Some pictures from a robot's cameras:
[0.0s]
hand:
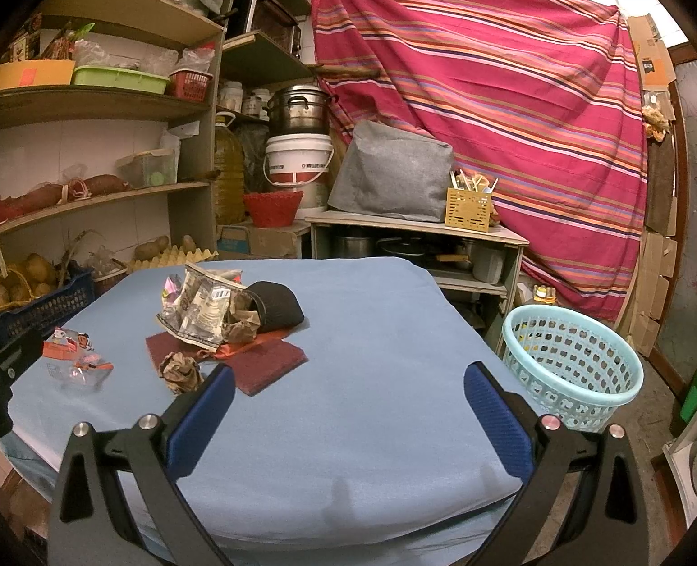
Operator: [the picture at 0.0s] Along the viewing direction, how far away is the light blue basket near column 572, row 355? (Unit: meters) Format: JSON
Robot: {"result_m": 0.382}
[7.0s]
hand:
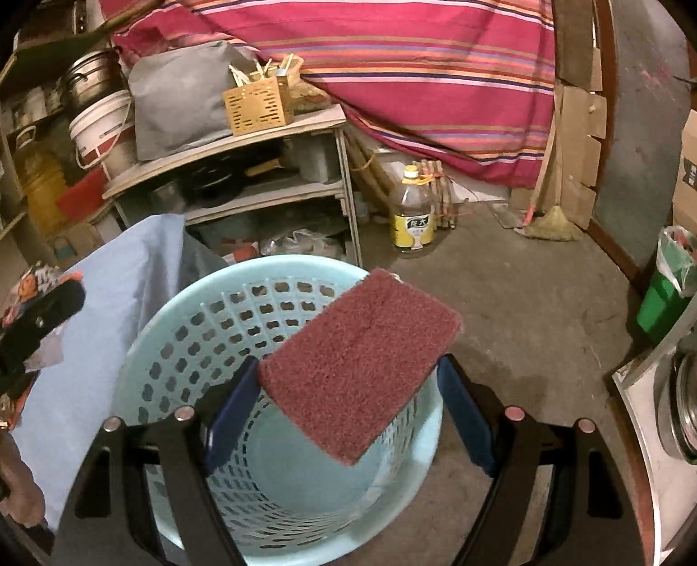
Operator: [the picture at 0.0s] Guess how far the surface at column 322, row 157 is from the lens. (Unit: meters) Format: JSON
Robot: {"result_m": 1.118}
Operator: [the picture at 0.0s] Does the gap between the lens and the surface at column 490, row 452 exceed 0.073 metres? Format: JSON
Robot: {"result": true}
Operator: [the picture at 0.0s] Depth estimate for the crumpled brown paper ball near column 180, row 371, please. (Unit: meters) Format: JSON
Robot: {"result_m": 0.224}
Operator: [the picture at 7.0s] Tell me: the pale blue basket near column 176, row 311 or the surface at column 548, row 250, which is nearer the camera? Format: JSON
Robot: {"result": "pale blue basket near column 176, row 311"}
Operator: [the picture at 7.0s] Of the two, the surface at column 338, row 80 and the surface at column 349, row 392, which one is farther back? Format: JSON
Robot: {"result": "surface at column 338, row 80"}
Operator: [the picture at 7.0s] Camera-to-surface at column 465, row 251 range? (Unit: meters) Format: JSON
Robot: {"result_m": 1.039}
